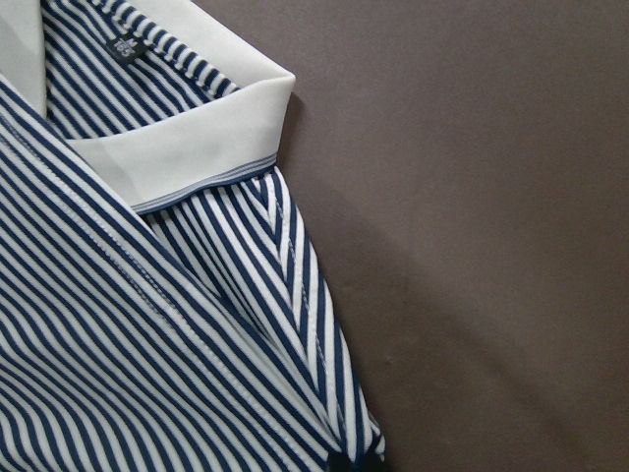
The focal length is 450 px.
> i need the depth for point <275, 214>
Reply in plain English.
It's about 20.5 cm away.
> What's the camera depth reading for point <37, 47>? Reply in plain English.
22.7 cm from the camera.
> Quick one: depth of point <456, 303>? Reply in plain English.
Looks like 19.7 cm.
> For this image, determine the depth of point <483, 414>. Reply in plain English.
About 19.1 cm.
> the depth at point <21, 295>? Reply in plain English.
The camera is 21.1 cm from point <21, 295>.
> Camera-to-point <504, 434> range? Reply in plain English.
Somewhere near 18.9 cm.
